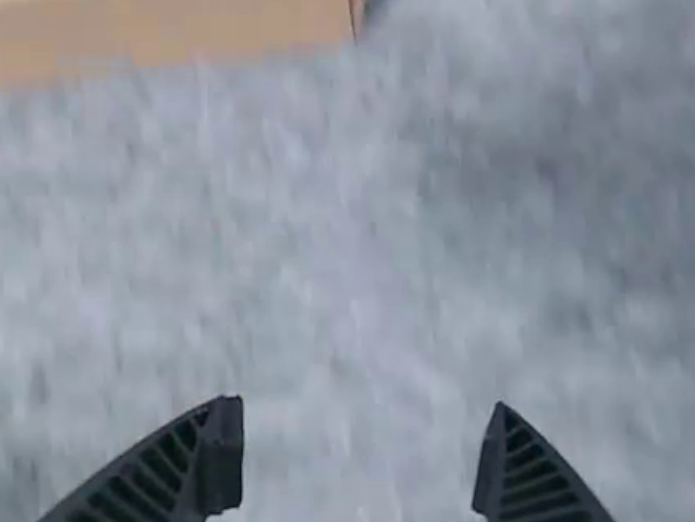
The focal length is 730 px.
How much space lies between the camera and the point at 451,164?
22.4 cm

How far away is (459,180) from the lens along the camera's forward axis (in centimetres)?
22.4

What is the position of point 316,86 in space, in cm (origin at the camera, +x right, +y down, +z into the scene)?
(-1.0, -5.3, 22.7)

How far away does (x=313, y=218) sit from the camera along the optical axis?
22.6 cm

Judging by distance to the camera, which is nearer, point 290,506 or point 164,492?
point 164,492

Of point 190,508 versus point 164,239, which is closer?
point 190,508

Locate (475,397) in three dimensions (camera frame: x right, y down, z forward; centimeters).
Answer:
(3.9, 4.1, 22.1)

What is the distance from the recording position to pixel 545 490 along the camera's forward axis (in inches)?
4.13

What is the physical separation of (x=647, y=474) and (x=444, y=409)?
0.061 meters

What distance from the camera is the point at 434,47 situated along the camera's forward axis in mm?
226

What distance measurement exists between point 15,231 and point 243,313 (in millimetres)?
79

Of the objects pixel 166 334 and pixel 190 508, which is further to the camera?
pixel 166 334

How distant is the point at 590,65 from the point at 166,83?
0.420 feet

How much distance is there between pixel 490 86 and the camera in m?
0.225

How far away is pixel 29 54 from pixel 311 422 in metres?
0.134

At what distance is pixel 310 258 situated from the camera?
0.225 metres

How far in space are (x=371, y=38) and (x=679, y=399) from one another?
141 millimetres

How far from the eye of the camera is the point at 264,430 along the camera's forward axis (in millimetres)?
224

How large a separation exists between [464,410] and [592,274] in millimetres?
55

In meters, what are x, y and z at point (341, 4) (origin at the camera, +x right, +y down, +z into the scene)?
(-0.002, -0.065, 0.190)

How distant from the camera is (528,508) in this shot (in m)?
0.101
